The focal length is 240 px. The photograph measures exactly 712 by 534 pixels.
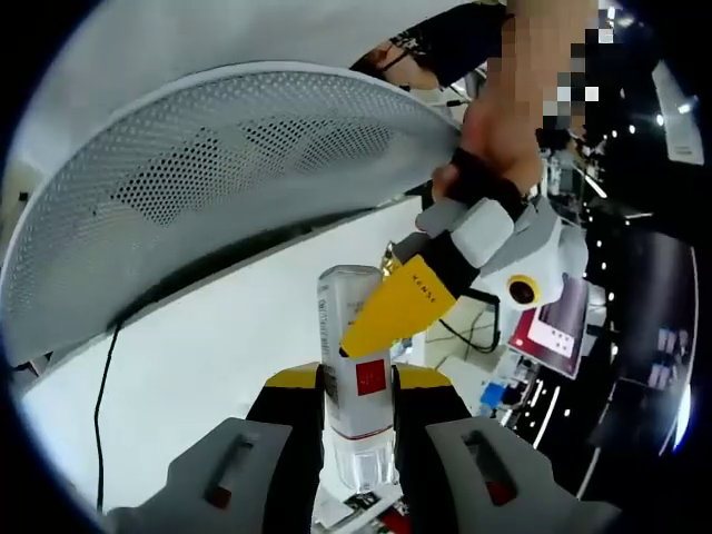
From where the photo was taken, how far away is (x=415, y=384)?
0.266 feet

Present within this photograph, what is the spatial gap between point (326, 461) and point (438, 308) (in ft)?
2.02

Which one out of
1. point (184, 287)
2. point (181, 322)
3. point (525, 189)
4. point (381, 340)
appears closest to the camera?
point (381, 340)

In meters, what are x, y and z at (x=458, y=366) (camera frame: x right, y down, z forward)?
(1.298, 1.341, 2.624)

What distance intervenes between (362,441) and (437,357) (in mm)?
2985

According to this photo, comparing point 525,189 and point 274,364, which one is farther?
point 274,364

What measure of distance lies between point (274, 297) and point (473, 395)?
284.3cm

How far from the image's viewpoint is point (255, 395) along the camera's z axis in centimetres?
27.6

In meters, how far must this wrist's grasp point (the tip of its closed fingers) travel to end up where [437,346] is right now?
2.76

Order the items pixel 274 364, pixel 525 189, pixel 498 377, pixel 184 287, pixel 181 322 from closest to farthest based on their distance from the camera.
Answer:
pixel 525 189 < pixel 181 322 < pixel 184 287 < pixel 274 364 < pixel 498 377

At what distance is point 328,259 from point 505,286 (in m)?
0.22

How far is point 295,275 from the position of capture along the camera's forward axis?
28.4 centimetres

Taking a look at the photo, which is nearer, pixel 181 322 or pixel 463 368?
pixel 181 322

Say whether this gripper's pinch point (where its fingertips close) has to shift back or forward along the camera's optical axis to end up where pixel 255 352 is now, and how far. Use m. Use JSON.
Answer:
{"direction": "forward", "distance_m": 0.138}

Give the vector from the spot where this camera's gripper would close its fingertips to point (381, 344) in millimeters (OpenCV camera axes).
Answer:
(-2, -23, -39)

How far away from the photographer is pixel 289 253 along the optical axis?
0.27 m

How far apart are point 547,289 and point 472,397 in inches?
111.40

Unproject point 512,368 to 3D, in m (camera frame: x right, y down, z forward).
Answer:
(2.167, 1.495, 2.538)

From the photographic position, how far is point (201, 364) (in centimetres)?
21.7

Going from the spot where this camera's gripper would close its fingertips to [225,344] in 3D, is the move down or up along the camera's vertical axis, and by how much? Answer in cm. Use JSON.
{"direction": "down", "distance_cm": 4.2}

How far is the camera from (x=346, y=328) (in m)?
0.10

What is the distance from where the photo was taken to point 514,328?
1.576 ft

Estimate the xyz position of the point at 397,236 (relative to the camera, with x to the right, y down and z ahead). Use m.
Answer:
(0.068, -0.045, 0.400)

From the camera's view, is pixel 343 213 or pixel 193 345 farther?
pixel 343 213

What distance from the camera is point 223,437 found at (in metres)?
0.04

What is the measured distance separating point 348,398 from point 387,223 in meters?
0.31

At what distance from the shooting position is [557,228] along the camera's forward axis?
112 millimetres
